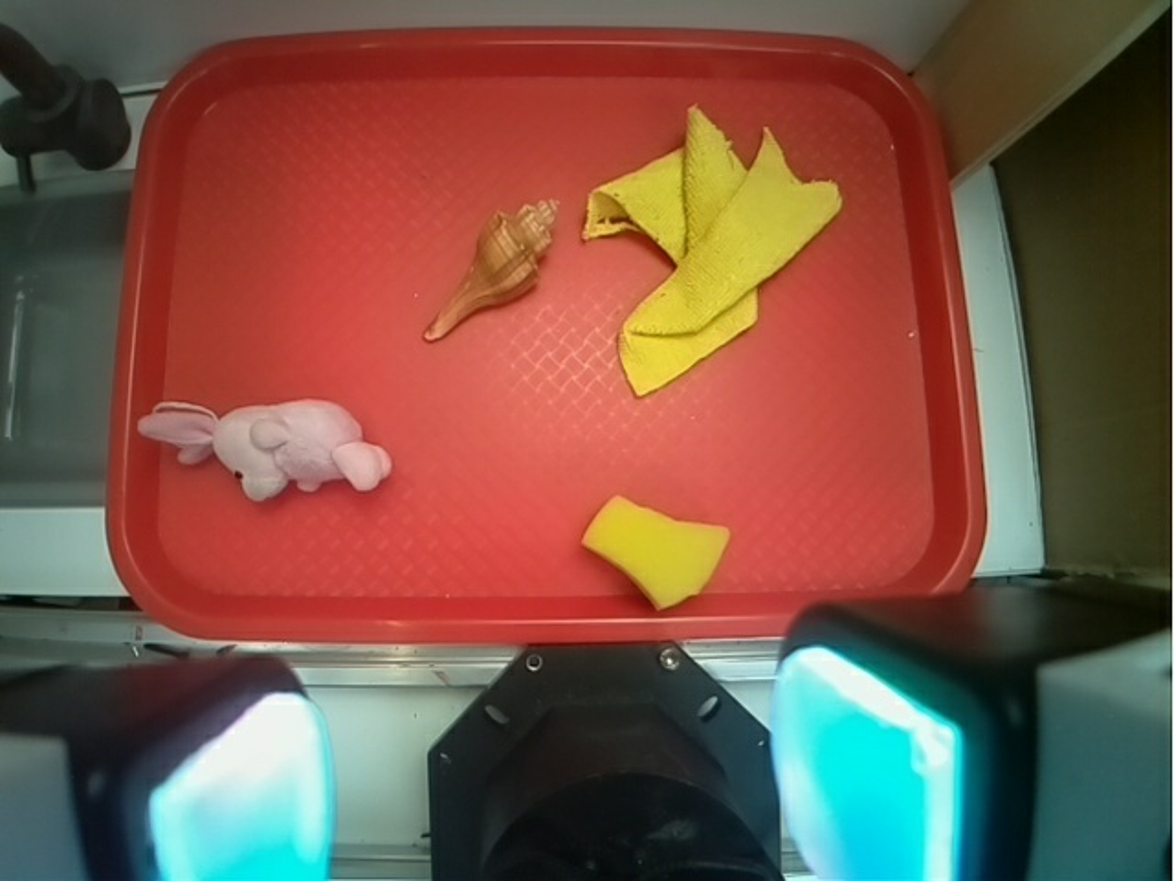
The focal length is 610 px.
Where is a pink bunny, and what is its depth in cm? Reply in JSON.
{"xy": [272, 443], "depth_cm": 24.6}
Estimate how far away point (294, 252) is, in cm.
29.3
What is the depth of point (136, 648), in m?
0.28
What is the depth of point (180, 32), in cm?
28.4
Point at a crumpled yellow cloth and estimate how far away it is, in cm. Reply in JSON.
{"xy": [712, 237], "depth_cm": 27.5}
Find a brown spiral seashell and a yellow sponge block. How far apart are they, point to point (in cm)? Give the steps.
Brown spiral seashell: at (496, 272), depth ≈ 27.1 cm
Yellow sponge block: at (657, 551), depth ≈ 25.6 cm
Offset in the image plane ≈ 14.1 cm
Depth offset = 27.1 − 25.6 = 1.5 cm
Total distance = √(offset in the image plane² + depth offset²) = √(14.1² + 1.5²) = 14.2 cm
